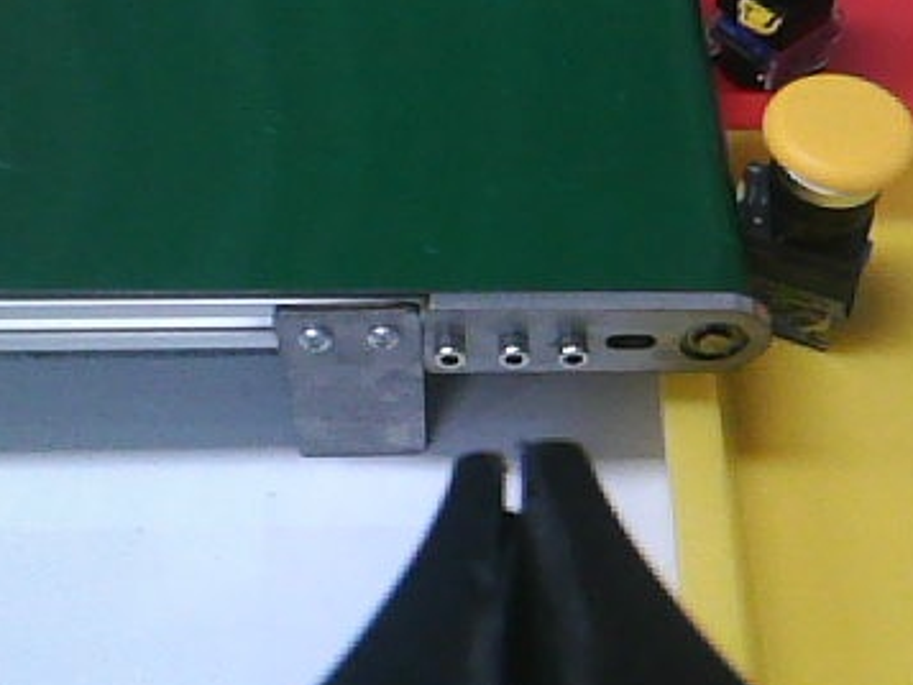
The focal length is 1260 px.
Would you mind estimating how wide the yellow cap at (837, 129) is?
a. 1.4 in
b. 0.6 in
a. 1.4 in
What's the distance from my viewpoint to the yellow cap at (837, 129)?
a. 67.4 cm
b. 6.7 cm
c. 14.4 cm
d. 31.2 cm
d. 31.2 cm
